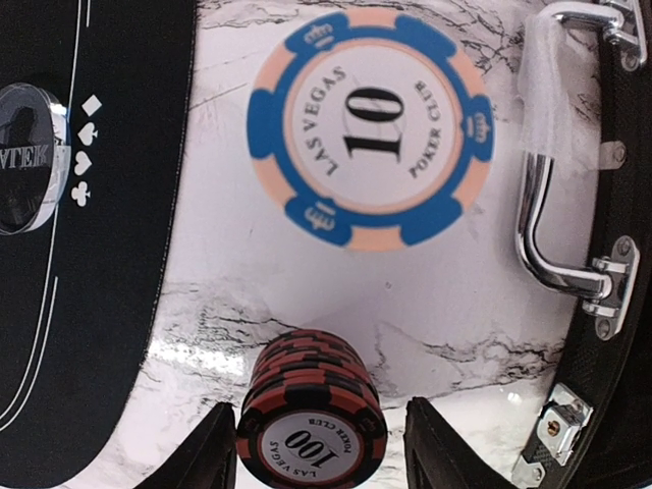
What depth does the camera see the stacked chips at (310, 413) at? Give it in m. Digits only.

0.079

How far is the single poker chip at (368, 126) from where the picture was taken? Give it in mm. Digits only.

59

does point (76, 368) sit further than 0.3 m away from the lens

no

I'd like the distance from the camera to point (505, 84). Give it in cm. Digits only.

10.3

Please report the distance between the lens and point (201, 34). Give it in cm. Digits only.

10.1

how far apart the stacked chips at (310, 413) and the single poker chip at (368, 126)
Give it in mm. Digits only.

66

